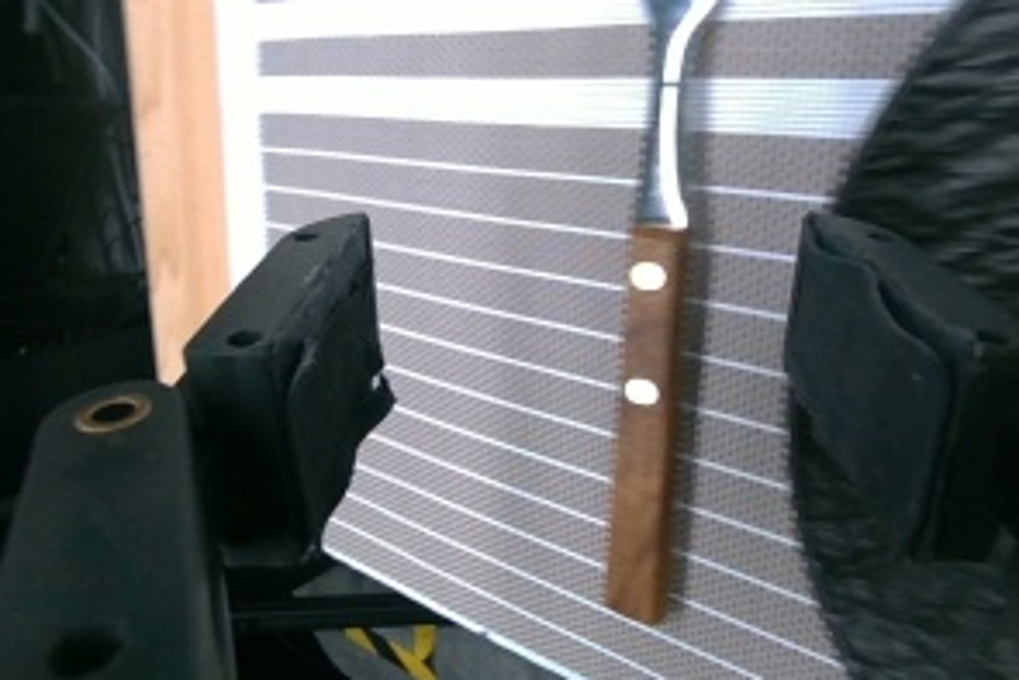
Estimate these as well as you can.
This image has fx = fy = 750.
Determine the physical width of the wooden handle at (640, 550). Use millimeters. That'd be about 13mm.
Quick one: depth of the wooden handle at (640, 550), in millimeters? The wooden handle at (640, 550) sits about 183mm away.
